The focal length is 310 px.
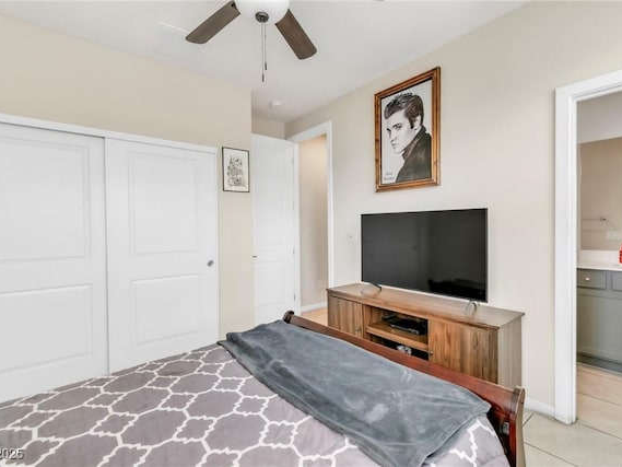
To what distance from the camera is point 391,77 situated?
2.95 meters

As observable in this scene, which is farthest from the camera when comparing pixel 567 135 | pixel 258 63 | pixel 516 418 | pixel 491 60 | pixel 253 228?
pixel 253 228

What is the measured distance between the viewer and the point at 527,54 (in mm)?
2104

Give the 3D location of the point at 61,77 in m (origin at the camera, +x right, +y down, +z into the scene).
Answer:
(-1.89, -1.18, 2.39)

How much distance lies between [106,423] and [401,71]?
125 inches

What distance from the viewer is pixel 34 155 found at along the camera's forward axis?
226 centimetres

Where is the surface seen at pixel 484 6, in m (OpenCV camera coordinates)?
(1.16, -1.52, 2.10)

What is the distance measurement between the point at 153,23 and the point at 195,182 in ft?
4.11

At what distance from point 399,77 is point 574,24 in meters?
1.26

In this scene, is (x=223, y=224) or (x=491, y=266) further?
(x=223, y=224)

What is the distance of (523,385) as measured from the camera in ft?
7.23

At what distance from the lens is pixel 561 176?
6.39 ft

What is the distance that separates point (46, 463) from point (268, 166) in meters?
3.34

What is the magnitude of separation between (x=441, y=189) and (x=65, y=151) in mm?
2958

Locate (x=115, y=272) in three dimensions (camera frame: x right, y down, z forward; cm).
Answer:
(-160, 32, 257)

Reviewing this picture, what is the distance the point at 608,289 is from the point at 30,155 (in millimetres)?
4586

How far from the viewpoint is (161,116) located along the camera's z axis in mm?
2812

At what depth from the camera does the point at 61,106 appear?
2.38 m

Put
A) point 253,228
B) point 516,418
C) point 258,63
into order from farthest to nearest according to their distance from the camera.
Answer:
1. point 253,228
2. point 258,63
3. point 516,418

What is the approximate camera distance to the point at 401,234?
266 cm

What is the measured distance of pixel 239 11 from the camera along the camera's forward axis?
1.60 metres

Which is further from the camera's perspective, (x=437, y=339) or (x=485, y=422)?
(x=437, y=339)

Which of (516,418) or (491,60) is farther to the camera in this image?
(491,60)
